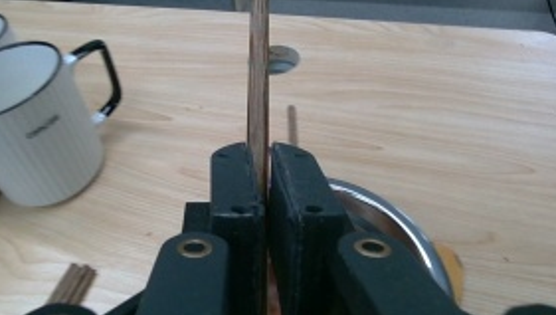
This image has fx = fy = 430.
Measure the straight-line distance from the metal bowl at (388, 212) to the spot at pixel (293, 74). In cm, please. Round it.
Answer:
20cm
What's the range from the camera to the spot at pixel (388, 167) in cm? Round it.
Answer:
32cm
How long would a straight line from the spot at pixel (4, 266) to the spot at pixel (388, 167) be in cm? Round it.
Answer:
28cm
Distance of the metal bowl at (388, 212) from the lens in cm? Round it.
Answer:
23cm
